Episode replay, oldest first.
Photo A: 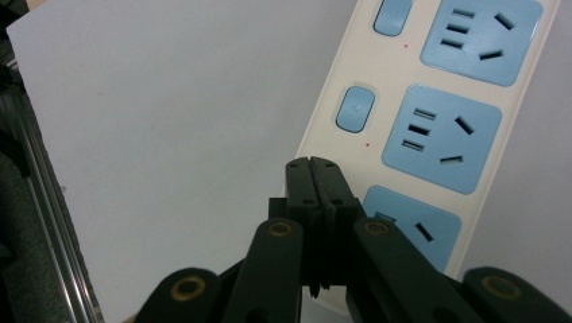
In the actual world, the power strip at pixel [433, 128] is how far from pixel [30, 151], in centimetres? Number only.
141.1
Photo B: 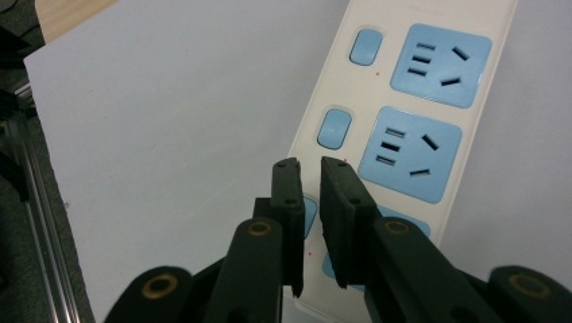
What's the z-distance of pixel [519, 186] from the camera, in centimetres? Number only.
13.7
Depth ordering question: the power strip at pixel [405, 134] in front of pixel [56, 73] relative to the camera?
Yes.
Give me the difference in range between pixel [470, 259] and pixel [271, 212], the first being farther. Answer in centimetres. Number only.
5.8
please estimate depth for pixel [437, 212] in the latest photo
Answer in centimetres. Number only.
11.4
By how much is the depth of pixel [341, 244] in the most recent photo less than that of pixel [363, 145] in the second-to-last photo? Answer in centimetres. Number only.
3.6
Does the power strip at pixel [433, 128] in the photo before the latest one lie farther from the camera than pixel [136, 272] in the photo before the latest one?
No.
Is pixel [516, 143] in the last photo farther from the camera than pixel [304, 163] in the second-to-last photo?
Yes.
